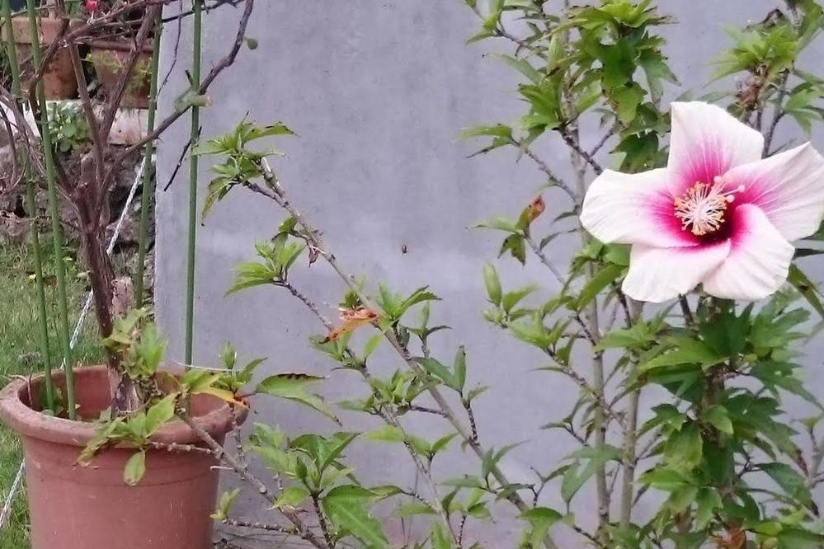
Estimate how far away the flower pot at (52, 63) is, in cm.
621.1
